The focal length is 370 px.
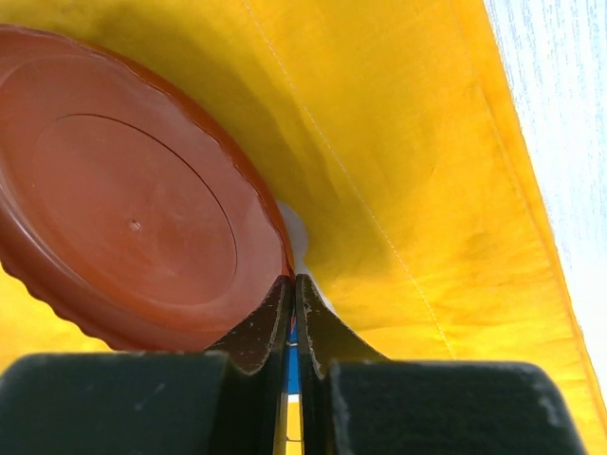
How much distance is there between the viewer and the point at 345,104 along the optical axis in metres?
0.113

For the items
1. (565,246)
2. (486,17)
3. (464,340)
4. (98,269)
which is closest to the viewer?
(486,17)

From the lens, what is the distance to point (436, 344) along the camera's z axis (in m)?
0.162

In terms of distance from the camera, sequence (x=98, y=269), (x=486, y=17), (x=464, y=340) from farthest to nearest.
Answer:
(x=98, y=269), (x=464, y=340), (x=486, y=17)

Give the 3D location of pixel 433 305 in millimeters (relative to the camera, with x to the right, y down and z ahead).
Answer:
(53, 30, 150)

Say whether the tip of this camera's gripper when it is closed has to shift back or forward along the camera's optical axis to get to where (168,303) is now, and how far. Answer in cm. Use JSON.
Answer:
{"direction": "forward", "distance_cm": 4.5}

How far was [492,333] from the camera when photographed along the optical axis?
14.9 centimetres

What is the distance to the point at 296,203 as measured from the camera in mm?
140

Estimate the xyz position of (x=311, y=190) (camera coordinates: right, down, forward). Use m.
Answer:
(0.003, -0.015, 0.134)

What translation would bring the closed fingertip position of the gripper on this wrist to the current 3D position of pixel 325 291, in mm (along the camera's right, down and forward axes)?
(14, 6, 14)

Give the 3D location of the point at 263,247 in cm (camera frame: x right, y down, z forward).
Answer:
(-1.6, 0.7, 15.0)

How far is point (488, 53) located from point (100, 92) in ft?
0.409

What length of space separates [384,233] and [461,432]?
10.9 cm

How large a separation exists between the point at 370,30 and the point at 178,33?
0.059 m

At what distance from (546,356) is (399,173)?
10.1cm

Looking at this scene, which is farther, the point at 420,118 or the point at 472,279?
the point at 472,279

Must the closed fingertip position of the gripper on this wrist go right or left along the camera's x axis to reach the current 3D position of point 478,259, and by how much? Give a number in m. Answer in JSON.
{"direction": "right", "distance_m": 0.066}

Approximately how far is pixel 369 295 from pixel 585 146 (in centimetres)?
9.0

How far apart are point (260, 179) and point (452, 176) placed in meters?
0.066

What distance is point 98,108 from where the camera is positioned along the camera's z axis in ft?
0.443

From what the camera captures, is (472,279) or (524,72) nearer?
(524,72)

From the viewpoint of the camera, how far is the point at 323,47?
10.5cm

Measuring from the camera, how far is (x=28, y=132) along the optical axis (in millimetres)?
149

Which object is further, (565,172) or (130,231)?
(130,231)

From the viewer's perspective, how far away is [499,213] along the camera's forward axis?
4.71 inches

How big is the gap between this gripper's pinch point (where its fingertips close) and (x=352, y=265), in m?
0.024

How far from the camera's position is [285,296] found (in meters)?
0.118
